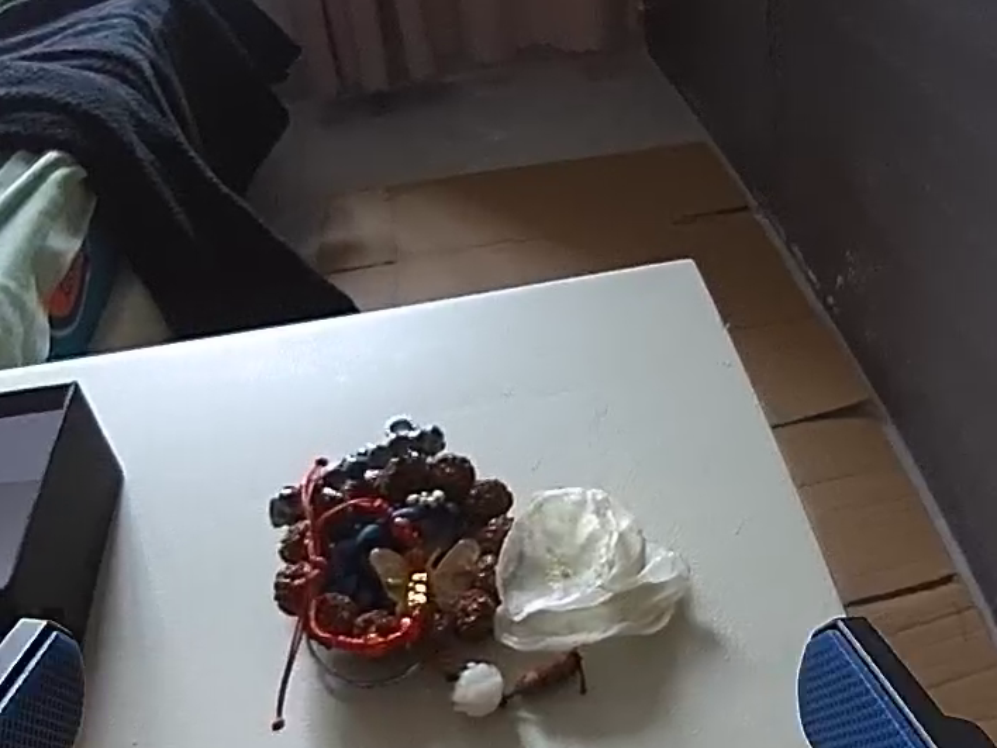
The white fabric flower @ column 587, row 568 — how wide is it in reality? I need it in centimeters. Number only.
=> 6.8
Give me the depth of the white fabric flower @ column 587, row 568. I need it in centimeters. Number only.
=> 29.7
